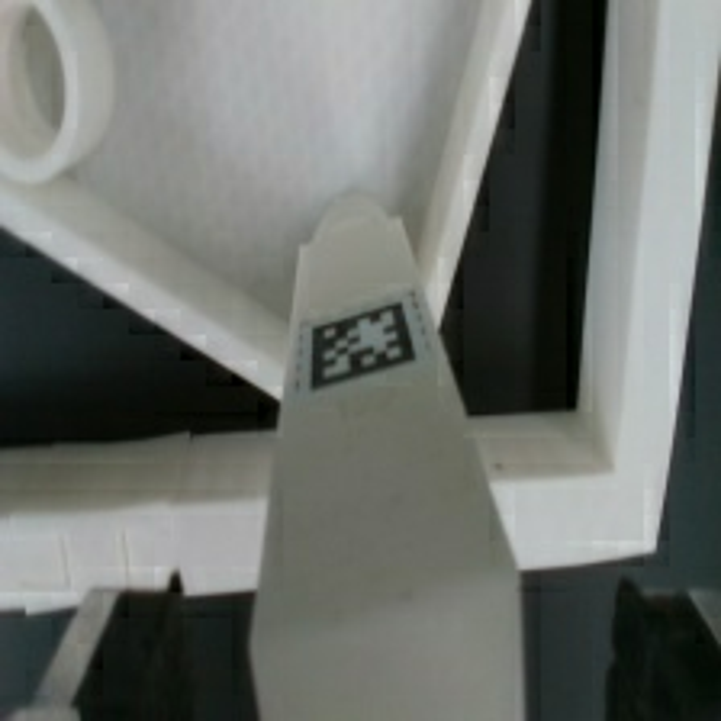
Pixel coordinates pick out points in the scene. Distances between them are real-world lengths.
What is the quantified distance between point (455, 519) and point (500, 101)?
0.411ft

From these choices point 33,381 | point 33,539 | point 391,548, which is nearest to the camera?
point 391,548

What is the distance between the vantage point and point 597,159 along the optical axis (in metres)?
0.183

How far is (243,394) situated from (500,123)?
0.111 meters

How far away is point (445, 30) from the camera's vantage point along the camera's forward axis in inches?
6.73

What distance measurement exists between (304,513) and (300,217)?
0.388 ft

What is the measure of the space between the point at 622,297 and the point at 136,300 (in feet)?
0.524

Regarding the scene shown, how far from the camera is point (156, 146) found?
17.3 cm

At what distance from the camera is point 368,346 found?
100 mm

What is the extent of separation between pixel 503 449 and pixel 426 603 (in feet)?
0.454

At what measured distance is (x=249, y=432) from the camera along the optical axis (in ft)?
0.647

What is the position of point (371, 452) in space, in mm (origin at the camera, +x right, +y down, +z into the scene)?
(1, 8, 76)

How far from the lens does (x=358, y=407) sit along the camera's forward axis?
0.086m

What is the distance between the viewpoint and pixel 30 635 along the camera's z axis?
21.0cm

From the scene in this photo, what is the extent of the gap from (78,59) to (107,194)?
0.033m

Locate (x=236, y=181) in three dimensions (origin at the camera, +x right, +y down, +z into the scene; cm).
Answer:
(-4.5, -3.4, 17.7)

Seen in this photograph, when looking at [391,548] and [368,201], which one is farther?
[368,201]

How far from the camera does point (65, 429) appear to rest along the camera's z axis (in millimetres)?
193

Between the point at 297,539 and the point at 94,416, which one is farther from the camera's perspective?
the point at 94,416

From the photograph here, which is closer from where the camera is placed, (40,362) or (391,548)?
(391,548)

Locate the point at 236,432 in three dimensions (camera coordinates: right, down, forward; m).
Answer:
(-0.050, 0.017, 0.197)

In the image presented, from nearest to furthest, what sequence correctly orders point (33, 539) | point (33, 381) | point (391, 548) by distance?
point (391, 548) → point (33, 539) → point (33, 381)

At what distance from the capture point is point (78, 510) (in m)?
0.169
